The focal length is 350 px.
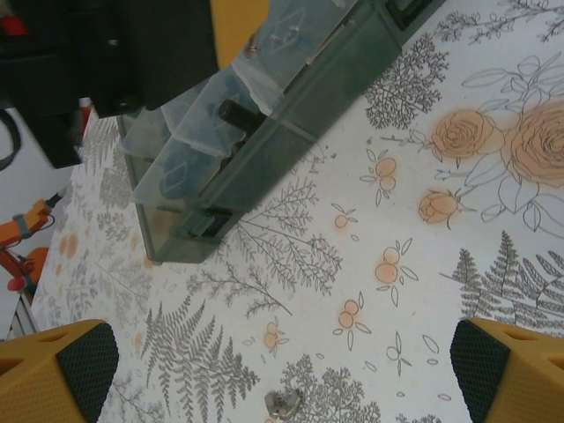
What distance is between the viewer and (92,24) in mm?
122

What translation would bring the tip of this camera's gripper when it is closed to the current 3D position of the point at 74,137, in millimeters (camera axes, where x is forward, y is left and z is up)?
(30, 76, 60)

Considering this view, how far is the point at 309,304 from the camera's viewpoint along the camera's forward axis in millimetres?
221

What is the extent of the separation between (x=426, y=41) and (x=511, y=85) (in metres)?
0.058

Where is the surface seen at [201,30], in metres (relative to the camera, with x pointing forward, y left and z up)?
(0.133, 0.031, 0.070)

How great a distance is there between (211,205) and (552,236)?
0.626 feet

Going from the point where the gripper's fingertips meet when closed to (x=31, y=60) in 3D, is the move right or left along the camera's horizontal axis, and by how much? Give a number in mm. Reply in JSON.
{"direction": "left", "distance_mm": 74}

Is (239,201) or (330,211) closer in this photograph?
(330,211)

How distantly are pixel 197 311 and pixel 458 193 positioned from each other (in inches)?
8.66

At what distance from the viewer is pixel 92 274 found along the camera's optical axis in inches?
17.67

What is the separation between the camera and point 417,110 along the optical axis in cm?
19.8

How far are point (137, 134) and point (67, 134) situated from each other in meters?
0.213

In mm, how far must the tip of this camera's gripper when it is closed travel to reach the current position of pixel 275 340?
149

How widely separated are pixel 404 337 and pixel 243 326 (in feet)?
0.395

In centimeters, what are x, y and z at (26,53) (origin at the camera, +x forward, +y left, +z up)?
(10.1, 7.5, 4.6)

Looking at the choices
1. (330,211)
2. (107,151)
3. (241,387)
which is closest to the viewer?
(330,211)

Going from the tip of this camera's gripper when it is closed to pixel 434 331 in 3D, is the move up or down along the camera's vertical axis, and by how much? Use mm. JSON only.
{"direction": "down", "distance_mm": 25}

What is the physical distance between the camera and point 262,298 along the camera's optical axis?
248mm

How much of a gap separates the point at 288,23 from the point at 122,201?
0.307 meters

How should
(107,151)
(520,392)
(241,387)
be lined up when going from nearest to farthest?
1. (520,392)
2. (241,387)
3. (107,151)

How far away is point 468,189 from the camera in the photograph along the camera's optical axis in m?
0.172

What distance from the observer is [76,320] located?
0.455m

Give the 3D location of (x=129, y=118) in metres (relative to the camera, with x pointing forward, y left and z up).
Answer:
(0.360, 0.161, 0.096)

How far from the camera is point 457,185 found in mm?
176

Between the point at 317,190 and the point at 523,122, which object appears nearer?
the point at 523,122

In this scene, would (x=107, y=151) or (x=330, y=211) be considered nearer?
(x=330, y=211)

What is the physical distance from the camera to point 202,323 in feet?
0.937
